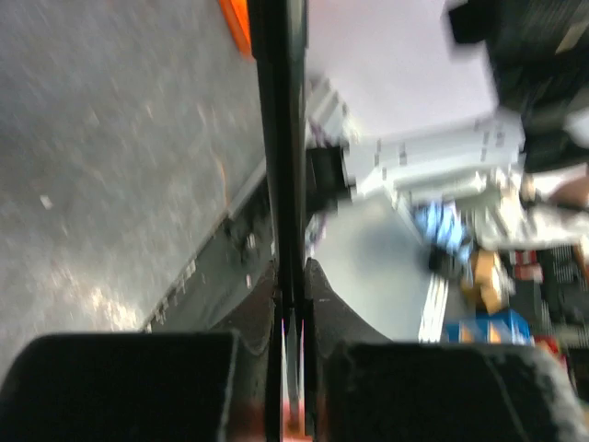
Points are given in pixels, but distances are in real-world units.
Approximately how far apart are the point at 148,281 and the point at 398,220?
57.1 cm

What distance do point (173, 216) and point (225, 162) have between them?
0.374 ft

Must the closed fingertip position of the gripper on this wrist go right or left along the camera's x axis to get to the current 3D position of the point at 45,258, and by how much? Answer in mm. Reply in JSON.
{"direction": "left", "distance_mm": 234}

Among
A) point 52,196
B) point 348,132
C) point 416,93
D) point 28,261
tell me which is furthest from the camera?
point 348,132

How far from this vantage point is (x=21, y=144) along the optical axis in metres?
0.334

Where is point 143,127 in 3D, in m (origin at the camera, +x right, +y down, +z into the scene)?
(-0.186, -0.112, 0.424)

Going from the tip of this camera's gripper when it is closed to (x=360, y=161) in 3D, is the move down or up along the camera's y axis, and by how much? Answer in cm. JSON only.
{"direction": "up", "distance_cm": 9.0}

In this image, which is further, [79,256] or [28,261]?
[79,256]

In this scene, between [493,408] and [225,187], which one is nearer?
[493,408]

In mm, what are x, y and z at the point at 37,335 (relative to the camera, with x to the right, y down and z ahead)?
(-232, 100, 315)

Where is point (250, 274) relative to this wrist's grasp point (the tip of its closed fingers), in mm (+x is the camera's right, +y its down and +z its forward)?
(-65, 52, 339)

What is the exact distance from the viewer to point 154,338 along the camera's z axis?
0.034 m

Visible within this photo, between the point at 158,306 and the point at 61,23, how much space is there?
32.1cm

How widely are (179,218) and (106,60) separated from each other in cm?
19.7

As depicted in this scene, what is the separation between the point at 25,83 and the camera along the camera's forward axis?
0.346m

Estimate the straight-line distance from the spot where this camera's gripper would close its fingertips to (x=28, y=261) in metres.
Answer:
0.297

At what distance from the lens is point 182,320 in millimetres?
410

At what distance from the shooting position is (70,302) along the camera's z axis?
0.337m

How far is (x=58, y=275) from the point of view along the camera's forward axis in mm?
335

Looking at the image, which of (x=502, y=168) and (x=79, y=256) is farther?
(x=502, y=168)

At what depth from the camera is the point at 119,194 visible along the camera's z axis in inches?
15.31

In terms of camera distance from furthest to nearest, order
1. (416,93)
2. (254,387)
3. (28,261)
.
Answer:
(416,93)
(28,261)
(254,387)

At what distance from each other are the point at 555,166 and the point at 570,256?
3204mm

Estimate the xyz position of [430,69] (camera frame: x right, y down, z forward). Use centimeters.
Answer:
(22.8, -26.7, 62.8)

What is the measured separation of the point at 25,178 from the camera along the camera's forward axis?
0.331 meters

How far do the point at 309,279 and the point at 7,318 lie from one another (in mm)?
318

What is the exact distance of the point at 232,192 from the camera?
49.9 centimetres
